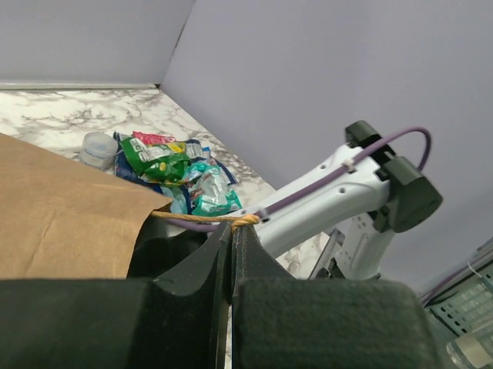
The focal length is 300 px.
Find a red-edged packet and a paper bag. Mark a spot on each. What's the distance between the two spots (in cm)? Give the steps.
Red-edged packet: pixel (149, 138), depth ≈ 66.8 cm
Paper bag: pixel (89, 228), depth ≈ 20.0 cm
Gap in the image plane ≈ 17.9 cm
Depth gap = 66.8 - 20.0 = 46.8 cm
Straight-line distance = √(gap in the image plane² + depth gap²) = √(17.9² + 46.8²) = 50.1 cm
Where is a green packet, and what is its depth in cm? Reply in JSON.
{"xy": [158, 163], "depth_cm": 58.0}
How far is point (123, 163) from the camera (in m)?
0.58
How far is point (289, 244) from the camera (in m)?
0.30
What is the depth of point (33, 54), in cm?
63.2
